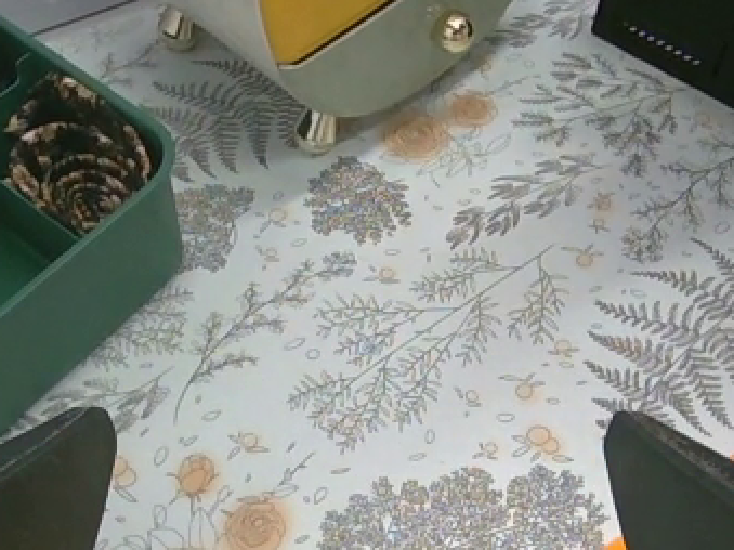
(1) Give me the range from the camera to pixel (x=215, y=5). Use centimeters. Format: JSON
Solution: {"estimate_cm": 41.3}
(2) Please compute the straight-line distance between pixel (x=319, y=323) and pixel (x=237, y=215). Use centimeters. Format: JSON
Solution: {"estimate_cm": 8.5}
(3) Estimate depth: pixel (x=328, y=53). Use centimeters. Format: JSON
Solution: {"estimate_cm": 43.1}
